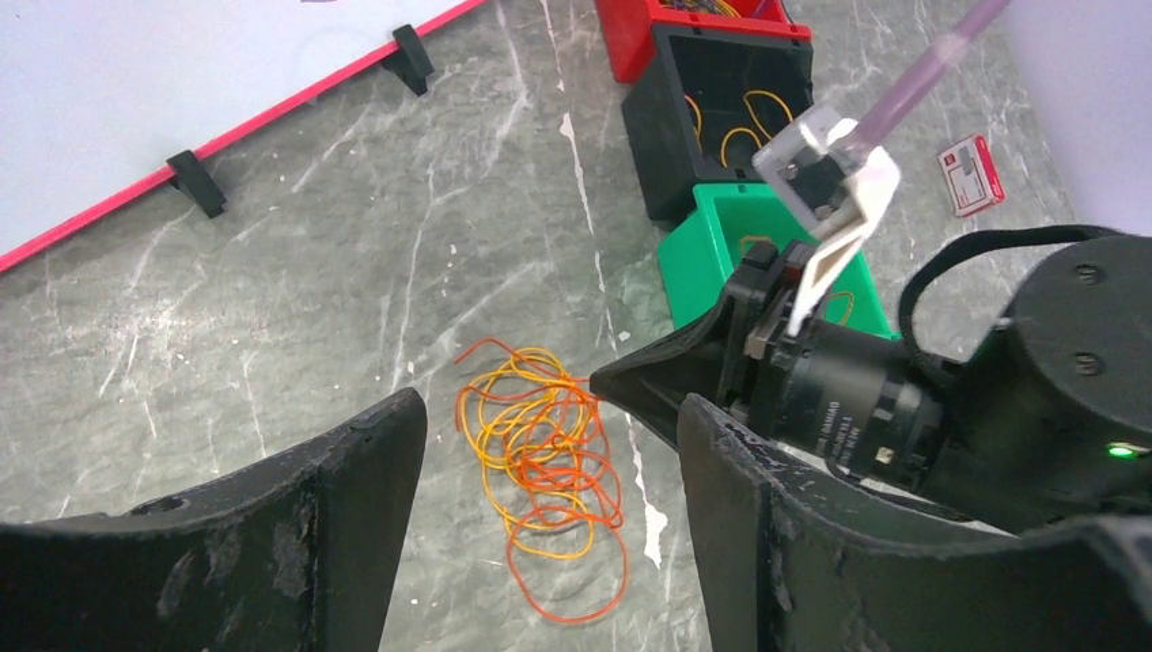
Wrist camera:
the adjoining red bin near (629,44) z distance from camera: 436 millimetres
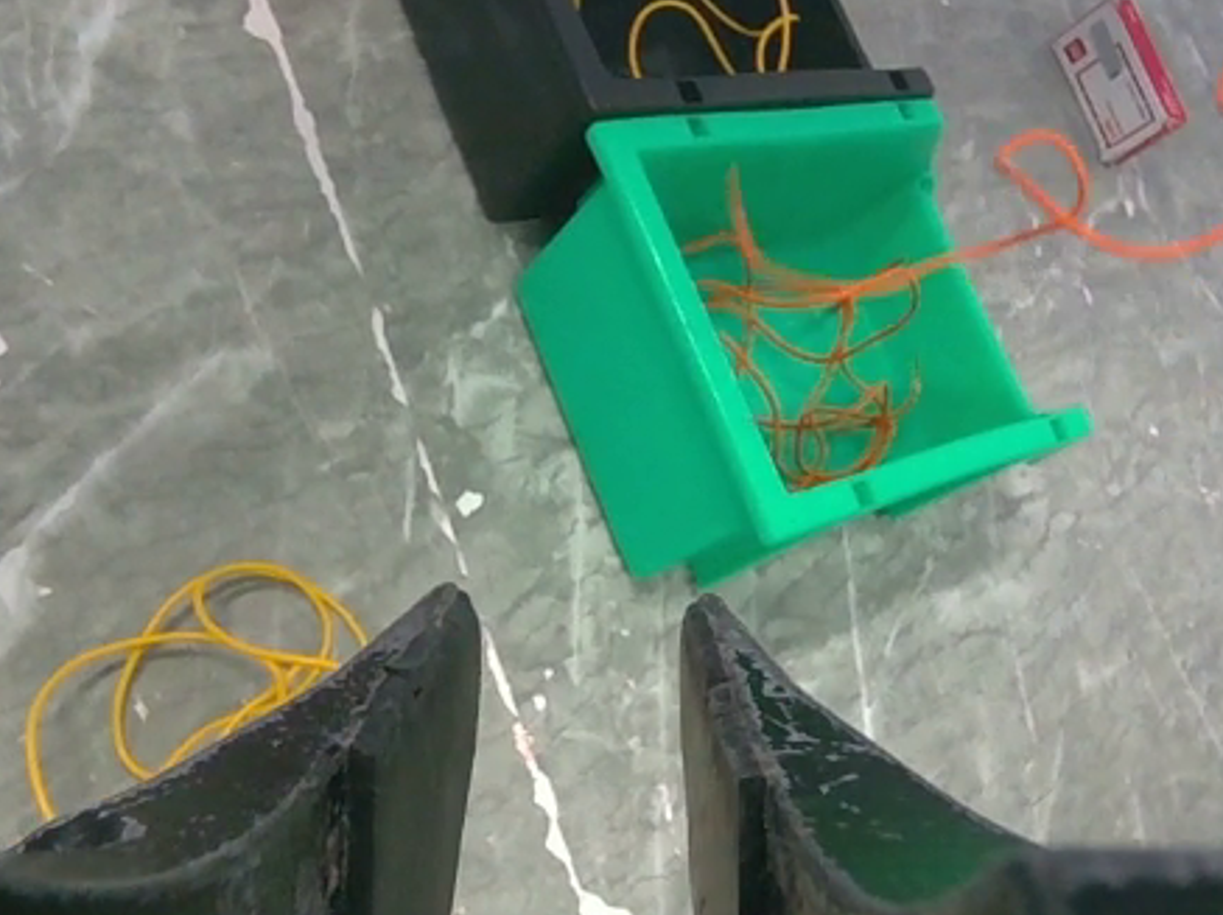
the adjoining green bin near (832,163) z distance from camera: 385 millimetres
